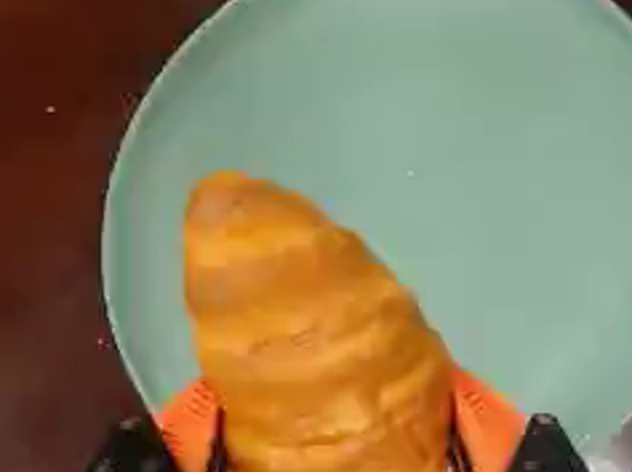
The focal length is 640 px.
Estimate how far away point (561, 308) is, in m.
0.295
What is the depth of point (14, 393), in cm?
28.6
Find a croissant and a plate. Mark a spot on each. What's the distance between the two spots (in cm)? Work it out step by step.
Croissant: at (318, 377), depth ≈ 15.2 cm
Plate: at (537, 172), depth ≈ 27.5 cm
Difference in the image plane ≈ 11.6 cm
Depth difference = 27.5 − 15.2 = 12.3 cm
Straight-line distance = √(difference in the image plane² + depth difference²) = √(11.6² + 12.3²) = 16.9 cm
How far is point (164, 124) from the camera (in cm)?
24.6
